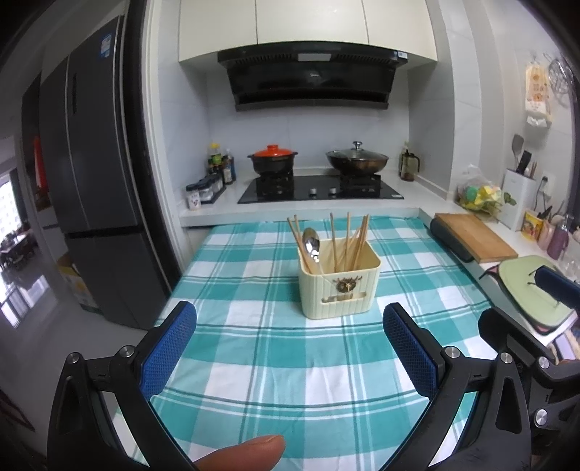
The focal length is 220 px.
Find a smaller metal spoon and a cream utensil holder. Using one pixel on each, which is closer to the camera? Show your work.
Smaller metal spoon: pixel (311, 239), depth: about 48.0 cm
Cream utensil holder: pixel (343, 293), depth: about 41.7 cm
Depths: 41.7 < 48.0
Answer: cream utensil holder
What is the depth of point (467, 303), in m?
0.415
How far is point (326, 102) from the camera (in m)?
1.059
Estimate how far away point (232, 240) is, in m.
0.775
